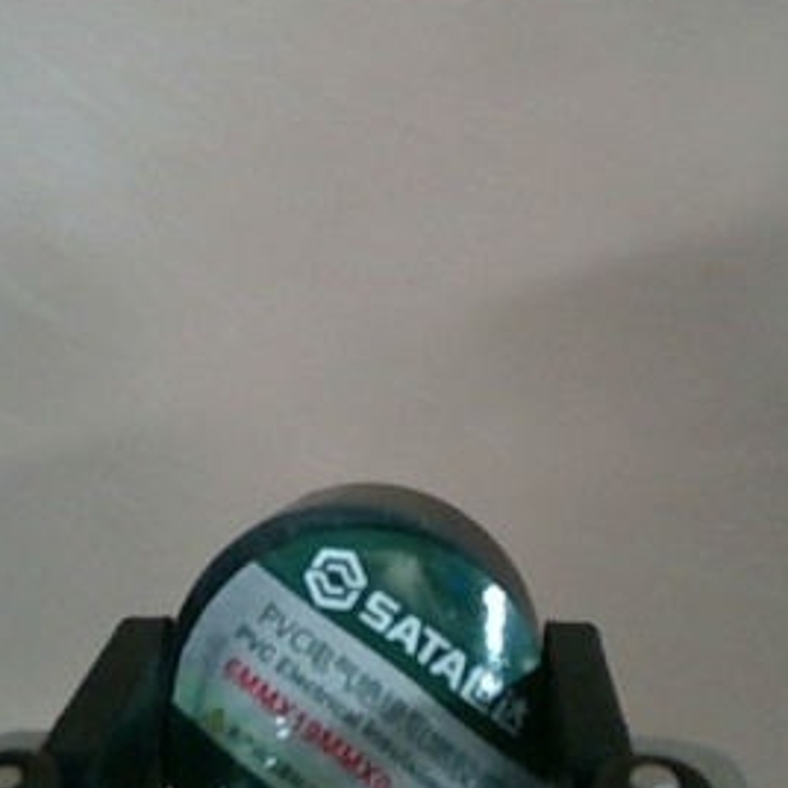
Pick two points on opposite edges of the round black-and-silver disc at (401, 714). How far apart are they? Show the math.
True span ≈ 4.6 cm
Opposite edges: (169, 733), (541, 704)
Span in the image = √((541 - 169)² + (733 - 704)²) = 373 px
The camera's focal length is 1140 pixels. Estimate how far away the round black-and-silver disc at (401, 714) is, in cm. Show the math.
Depth = focal length × true span / span in the image = 1140 × 4.6 / 373 = 14.1 cm
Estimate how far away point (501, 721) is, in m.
0.14
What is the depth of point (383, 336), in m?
0.29
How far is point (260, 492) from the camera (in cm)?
30.0
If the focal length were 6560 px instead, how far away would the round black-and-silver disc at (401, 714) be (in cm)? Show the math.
Depth = focal length × true span / span in the image = 6560 × 4.6 / 373 = 80.9 cm
